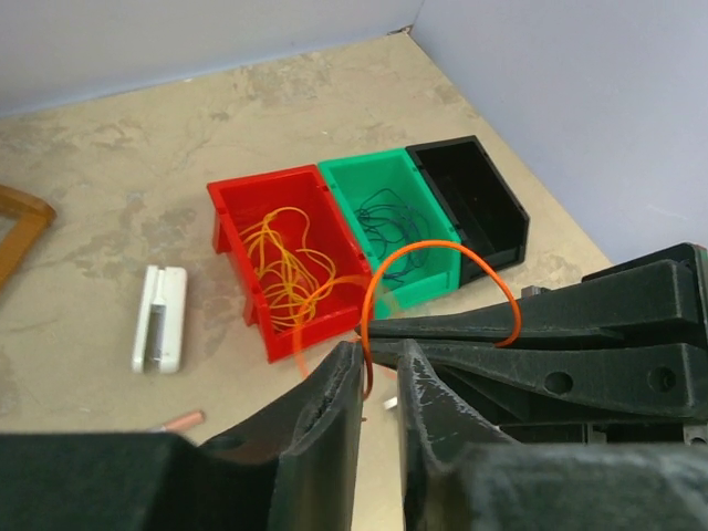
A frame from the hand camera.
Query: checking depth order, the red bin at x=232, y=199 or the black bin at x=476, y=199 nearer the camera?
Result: The red bin.
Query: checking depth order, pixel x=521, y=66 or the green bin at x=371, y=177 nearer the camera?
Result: The green bin at x=371, y=177.
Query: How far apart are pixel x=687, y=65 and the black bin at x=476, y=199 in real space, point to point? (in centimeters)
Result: Approximately 31.2 centimeters.
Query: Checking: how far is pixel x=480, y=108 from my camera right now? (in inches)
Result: Approximately 32.5 inches.
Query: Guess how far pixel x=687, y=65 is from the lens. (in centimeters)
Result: Approximately 55.6 centimeters.
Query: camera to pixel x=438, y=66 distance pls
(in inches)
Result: Approximately 33.8 inches.
